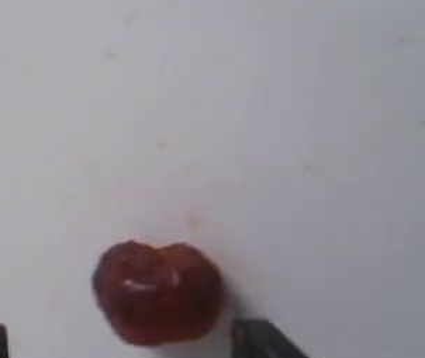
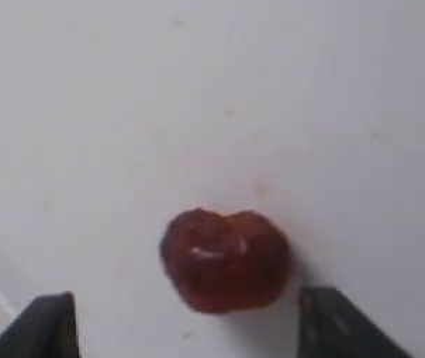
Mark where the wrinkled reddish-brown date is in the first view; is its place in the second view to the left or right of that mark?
right
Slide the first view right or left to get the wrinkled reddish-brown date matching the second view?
right
